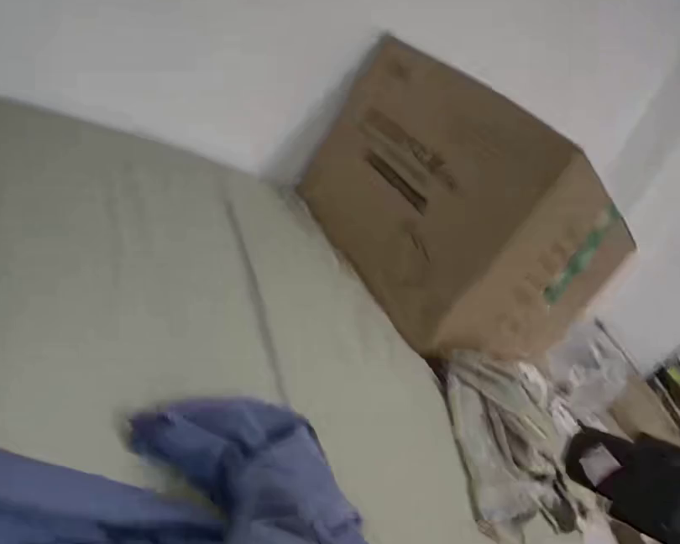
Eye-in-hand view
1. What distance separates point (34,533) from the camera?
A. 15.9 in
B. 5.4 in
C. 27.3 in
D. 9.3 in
D.
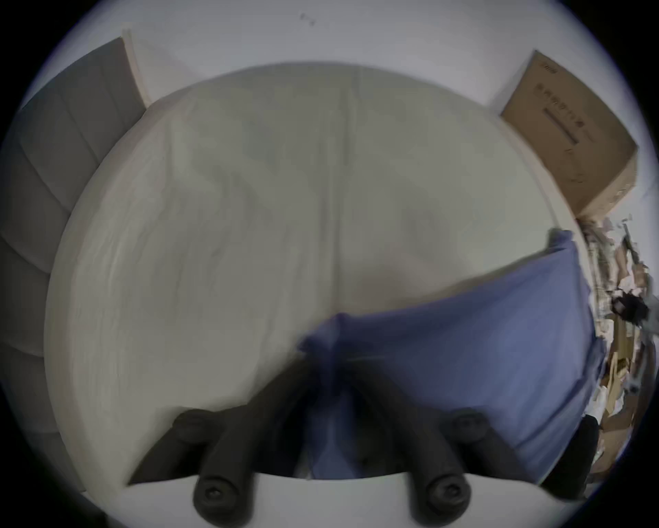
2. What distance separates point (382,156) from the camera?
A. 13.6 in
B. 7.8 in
B.
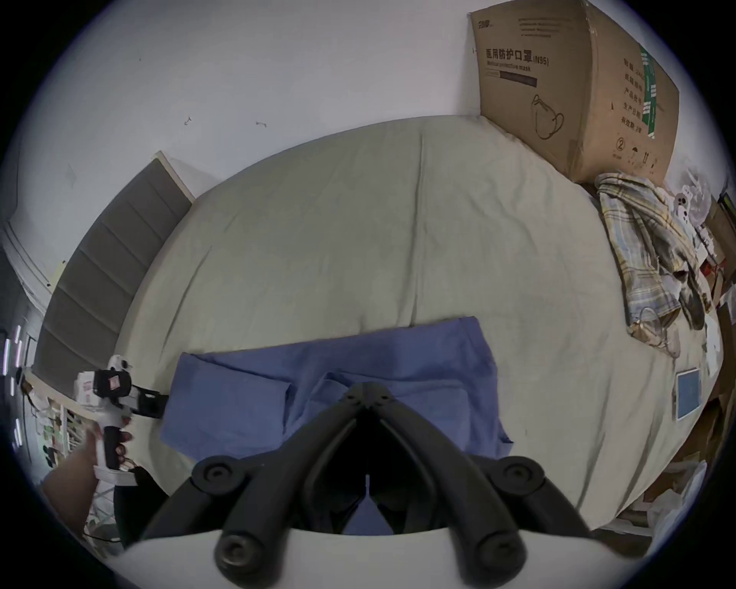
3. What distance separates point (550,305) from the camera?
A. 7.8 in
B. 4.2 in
A.
